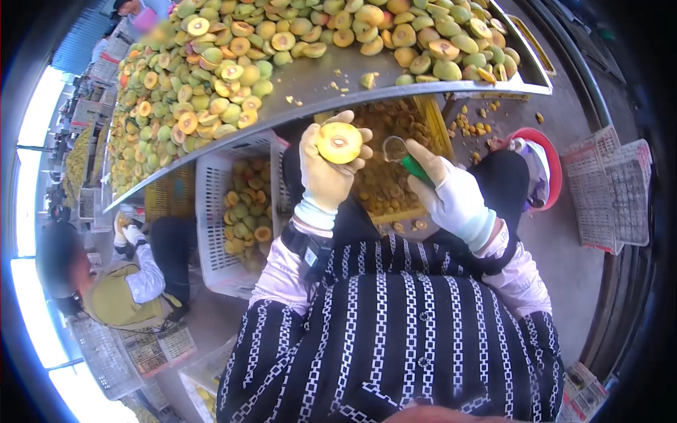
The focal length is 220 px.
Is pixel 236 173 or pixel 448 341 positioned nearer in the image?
pixel 448 341

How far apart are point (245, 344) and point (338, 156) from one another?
0.265 meters

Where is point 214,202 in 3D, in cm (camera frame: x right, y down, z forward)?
(-48.4, -3.9, 76.6)

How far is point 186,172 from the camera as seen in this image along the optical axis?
0.906 metres

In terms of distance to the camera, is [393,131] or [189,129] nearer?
[189,129]

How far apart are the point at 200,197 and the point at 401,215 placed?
695mm

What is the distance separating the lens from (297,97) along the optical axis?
47.3 centimetres

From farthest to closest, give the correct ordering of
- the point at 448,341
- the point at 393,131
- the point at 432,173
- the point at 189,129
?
the point at 393,131 > the point at 189,129 > the point at 432,173 > the point at 448,341

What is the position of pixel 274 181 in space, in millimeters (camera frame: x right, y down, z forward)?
(-175, -88, 594)

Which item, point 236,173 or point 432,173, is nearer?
point 432,173

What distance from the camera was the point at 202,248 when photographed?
0.694 meters

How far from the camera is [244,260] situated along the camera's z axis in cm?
85.9

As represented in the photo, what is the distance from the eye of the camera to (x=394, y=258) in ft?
1.150

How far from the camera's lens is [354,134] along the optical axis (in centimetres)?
28.2

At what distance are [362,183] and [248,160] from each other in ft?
1.607

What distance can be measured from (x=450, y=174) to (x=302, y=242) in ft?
0.717

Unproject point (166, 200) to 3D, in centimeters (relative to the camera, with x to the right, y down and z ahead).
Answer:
(-102.8, -7.2, 101.6)

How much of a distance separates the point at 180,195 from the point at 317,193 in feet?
3.040

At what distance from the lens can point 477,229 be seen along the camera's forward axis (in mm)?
227

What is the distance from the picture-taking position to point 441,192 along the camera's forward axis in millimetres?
237

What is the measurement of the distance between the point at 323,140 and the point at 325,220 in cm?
11.9

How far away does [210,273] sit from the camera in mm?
703

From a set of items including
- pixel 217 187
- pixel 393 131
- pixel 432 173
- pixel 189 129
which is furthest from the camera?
pixel 217 187
